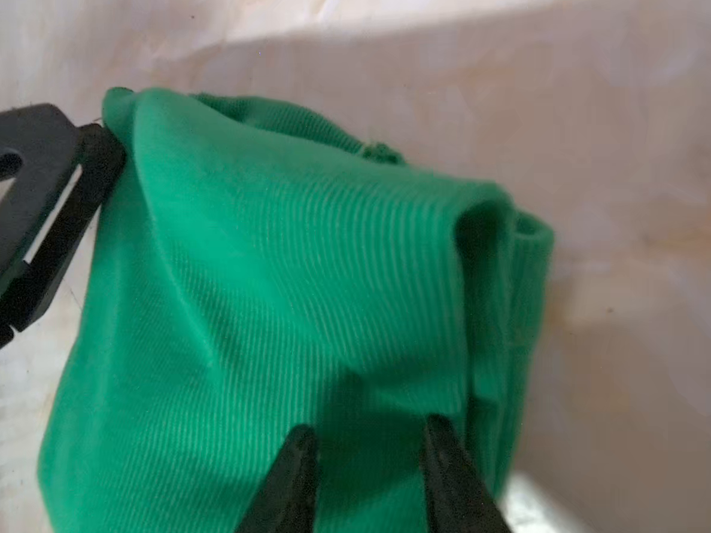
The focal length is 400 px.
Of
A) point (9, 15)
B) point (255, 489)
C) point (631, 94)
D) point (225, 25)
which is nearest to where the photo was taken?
point (631, 94)

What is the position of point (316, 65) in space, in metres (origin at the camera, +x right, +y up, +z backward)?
(-0.013, 0.062, -0.126)

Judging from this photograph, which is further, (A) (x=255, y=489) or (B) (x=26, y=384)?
(B) (x=26, y=384)

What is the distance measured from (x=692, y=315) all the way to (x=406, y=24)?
0.303ft

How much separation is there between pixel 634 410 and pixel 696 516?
20 millimetres

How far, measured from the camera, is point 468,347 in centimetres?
8.6

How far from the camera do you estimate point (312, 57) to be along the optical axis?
5.01 inches

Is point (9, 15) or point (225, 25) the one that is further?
point (9, 15)

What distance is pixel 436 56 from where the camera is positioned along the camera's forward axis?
0.102 meters

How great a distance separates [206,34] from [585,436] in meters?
0.180

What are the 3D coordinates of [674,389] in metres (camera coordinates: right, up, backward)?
(0.063, -0.022, -0.079)

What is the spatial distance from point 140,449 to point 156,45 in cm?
16.1

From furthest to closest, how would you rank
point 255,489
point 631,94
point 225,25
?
1. point 225,25
2. point 255,489
3. point 631,94

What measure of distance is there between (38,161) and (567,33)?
0.144m

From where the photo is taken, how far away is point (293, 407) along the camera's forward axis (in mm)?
104

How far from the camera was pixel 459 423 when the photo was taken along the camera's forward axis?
9.1cm

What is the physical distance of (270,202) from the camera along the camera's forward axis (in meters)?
0.091

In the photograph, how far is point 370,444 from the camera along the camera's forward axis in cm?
10.0

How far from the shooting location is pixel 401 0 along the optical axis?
10.6 cm

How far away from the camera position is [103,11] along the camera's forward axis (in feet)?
0.699

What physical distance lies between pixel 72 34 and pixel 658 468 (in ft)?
1.076

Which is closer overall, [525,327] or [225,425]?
[525,327]

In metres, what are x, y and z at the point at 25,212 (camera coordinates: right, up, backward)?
(-0.094, 0.015, -0.117)
